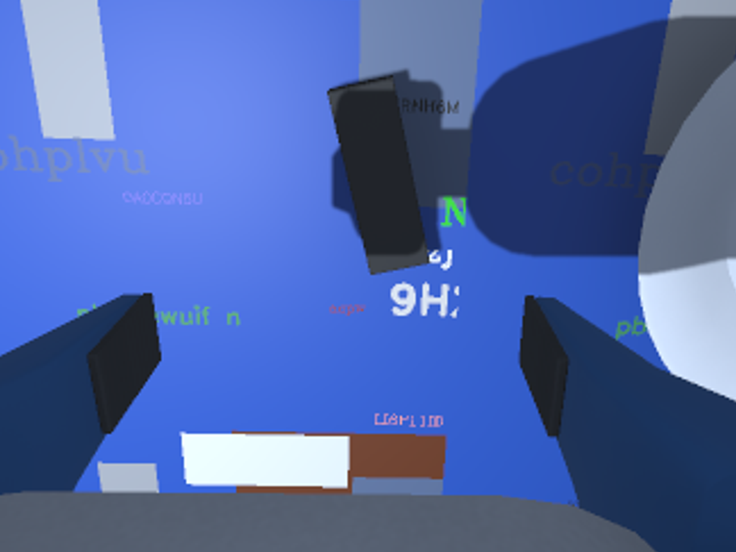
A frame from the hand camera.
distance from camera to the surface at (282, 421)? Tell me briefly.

Roughly 27.2 cm.

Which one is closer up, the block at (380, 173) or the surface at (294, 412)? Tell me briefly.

The block at (380, 173) sits closer.

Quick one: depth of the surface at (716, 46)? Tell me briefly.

20.8 cm or so.

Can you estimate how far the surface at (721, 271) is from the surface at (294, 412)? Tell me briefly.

Around 19.0 cm, point to point.

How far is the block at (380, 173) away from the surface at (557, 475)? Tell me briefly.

17.1 cm or so.

